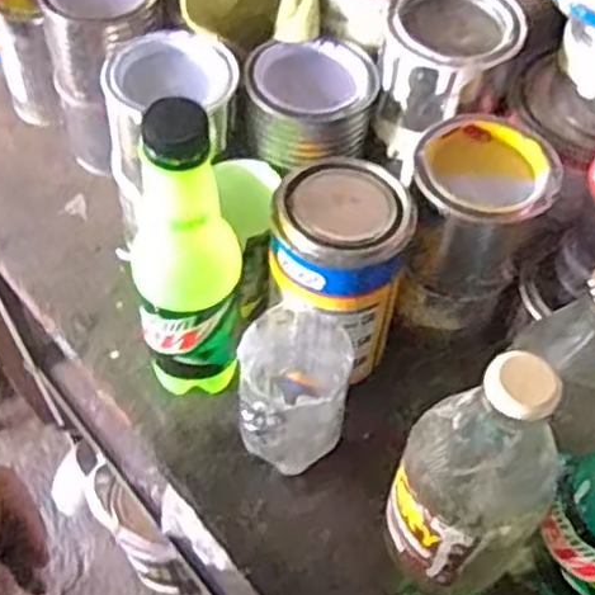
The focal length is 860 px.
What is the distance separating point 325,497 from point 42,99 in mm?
354

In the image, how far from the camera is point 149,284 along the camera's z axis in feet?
1.45

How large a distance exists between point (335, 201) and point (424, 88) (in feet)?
0.27

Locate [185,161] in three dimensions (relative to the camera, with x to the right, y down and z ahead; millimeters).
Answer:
(-48, -59, 370)

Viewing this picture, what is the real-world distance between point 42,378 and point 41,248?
668 mm

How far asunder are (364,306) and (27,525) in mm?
200

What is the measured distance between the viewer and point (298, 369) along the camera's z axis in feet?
1.62

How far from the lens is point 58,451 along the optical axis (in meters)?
1.50

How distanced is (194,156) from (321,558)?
22.9 centimetres

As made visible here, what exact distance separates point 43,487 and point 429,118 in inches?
47.70

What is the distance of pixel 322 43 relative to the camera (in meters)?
0.50

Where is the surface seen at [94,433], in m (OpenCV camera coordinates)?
(-0.272, 0.182, 1.145)

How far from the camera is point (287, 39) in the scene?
50.2cm

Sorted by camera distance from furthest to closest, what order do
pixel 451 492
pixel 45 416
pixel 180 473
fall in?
pixel 45 416 → pixel 180 473 → pixel 451 492

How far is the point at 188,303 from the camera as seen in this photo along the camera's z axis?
0.45 meters

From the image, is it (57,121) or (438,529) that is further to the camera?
(57,121)

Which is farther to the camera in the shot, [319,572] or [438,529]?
[319,572]

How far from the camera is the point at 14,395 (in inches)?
59.14

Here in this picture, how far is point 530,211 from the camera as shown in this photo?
1.409ft

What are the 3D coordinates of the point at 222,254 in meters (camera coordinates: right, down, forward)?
(-0.038, -0.022, 0.436)

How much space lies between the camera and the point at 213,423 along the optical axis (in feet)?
1.65

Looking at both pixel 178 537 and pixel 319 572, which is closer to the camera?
pixel 319 572

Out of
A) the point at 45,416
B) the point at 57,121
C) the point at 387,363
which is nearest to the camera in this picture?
the point at 387,363
